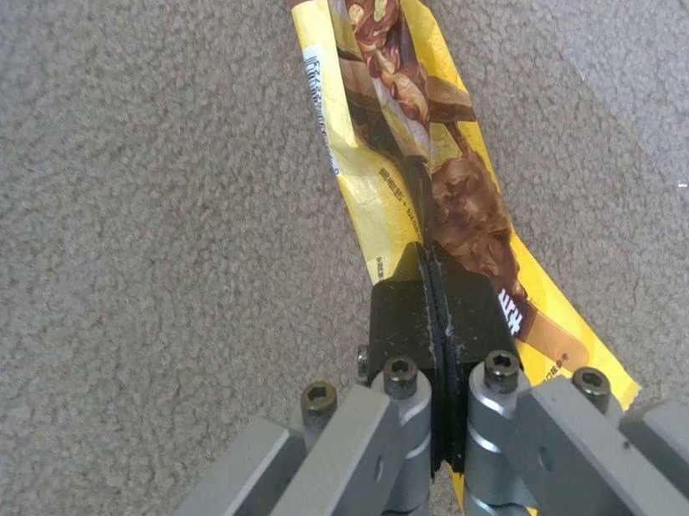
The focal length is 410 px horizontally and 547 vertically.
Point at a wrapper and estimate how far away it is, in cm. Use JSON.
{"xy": [408, 155], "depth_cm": 13.4}
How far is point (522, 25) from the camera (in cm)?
14.9
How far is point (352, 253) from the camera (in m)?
0.141
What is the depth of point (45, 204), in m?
0.128
